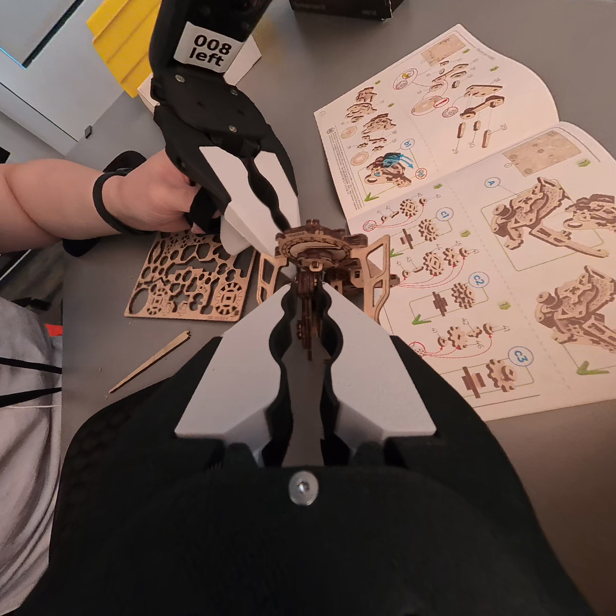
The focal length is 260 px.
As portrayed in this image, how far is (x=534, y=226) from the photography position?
0.476 ft

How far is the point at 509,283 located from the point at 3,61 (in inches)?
123.93

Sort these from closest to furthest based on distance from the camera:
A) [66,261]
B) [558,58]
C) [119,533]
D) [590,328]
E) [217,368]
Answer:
[119,533]
[217,368]
[590,328]
[558,58]
[66,261]

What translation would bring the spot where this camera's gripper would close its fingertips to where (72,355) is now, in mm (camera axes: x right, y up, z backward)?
(-277, -70, -153)

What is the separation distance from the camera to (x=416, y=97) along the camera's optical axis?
0.696ft

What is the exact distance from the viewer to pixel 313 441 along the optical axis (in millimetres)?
158

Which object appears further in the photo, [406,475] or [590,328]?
[590,328]

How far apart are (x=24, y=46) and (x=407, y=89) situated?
2.996 meters

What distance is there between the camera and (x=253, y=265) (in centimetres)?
23.2

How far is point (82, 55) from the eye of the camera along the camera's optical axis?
1.885 meters

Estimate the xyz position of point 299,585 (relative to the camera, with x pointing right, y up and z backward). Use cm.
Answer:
(-0.1, -4.2, -3.9)

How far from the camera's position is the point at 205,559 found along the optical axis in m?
0.042

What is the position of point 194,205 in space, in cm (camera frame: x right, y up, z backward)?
(-8.9, 8.1, -20.5)

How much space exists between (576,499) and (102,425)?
30.0cm

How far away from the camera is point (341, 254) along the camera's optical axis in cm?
14.0

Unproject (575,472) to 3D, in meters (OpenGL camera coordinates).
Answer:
(0.113, -0.069, -0.109)

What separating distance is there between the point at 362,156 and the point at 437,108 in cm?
6.2

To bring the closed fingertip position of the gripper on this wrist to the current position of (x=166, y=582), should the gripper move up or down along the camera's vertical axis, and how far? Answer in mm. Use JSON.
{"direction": "down", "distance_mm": 55}

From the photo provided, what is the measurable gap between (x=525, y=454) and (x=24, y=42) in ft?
10.481

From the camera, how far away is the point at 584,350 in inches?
4.73

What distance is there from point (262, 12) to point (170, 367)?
259mm

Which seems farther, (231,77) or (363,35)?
(231,77)

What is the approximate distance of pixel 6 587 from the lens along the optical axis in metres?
0.253

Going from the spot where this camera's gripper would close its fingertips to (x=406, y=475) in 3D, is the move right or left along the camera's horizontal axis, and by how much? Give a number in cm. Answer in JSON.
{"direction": "right", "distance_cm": 2.1}

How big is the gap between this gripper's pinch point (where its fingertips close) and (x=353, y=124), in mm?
180

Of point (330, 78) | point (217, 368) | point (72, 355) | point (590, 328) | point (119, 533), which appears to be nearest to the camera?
point (119, 533)

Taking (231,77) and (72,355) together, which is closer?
(72,355)
